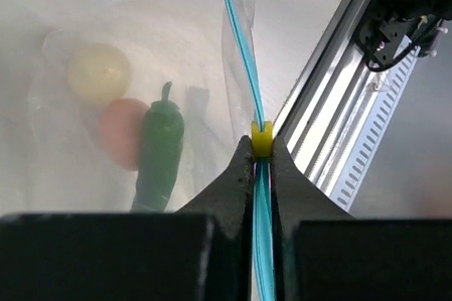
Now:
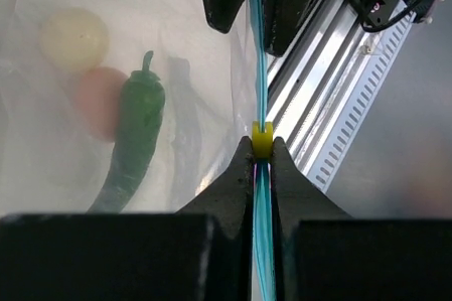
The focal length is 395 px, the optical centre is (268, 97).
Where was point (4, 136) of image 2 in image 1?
[31, 169]
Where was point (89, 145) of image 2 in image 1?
[110, 176]
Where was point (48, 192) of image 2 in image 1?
hidden
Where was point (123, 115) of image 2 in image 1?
[143, 146]
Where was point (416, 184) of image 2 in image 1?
[428, 210]
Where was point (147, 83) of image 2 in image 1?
[167, 112]
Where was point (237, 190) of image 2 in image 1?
on the gripper
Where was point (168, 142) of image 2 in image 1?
[186, 172]
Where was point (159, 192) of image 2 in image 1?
hidden
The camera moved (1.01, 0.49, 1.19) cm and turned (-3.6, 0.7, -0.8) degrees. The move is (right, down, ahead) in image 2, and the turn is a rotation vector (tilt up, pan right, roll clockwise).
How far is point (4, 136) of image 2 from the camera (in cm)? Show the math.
Match in image 1: (31, 169)
Lens distortion: small
Without the rotation = (31, 169) rotated by (3.6, -0.7, 0.8) degrees = (26, 141)
Parallax in x = 26 - 4 = 22 px
Pixels from centre = 26 - 268 = -242 px
Depth = (focal length * move right - pixels from centre * move ahead) / parallax = (395 * 1.01 - (-242) * 1.19) / 22 = (398.95 - (-287.98)) / 22 = 686.93 / 22 = 31.2 cm
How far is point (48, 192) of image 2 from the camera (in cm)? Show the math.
Match in image 1: hidden, so can't triangulate
Depth: about 32.2 cm
